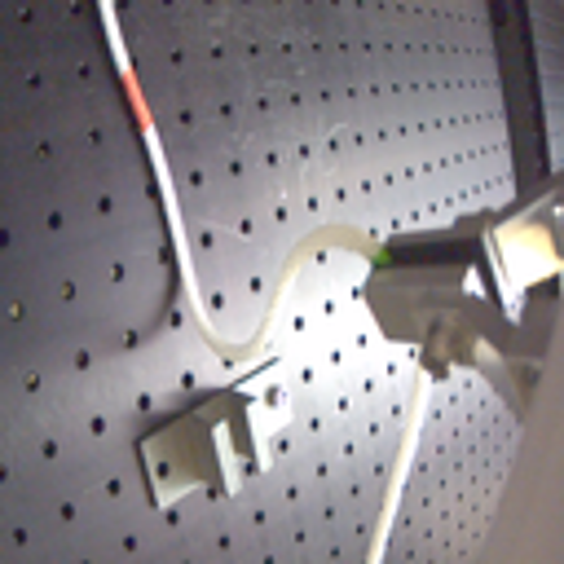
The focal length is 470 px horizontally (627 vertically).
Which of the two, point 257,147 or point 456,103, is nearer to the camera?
point 257,147

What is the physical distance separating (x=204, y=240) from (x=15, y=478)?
13.3cm

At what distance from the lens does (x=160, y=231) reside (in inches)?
8.63

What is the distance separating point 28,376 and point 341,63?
9.08 inches

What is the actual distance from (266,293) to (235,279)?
0.021 meters

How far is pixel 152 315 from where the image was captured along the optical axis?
0.217 m

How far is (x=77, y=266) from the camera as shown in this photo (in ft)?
0.639

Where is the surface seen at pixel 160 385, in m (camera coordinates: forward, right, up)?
(0.220, -0.061, -0.037)

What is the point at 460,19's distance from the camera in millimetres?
383

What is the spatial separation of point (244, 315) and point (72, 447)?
104 millimetres

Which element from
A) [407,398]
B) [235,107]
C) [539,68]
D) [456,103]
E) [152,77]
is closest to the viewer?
[152,77]

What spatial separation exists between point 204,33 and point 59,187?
9.8cm

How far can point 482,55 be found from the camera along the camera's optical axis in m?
0.401

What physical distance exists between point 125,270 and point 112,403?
0.155 ft

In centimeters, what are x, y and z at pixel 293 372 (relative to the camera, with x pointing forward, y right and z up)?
(26.8, 0.4, -3.8)

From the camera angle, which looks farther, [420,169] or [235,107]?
[420,169]

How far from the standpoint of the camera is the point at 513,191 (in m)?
0.437

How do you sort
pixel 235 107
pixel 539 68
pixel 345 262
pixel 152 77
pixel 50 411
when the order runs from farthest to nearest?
pixel 539 68 > pixel 345 262 > pixel 235 107 > pixel 152 77 > pixel 50 411

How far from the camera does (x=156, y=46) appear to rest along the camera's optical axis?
21.4 centimetres

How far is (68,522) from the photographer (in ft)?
0.625

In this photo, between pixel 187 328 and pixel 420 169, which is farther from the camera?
pixel 420 169

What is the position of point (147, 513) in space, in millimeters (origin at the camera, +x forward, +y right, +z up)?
(214, -69, -86)

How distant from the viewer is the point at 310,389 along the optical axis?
27.6cm
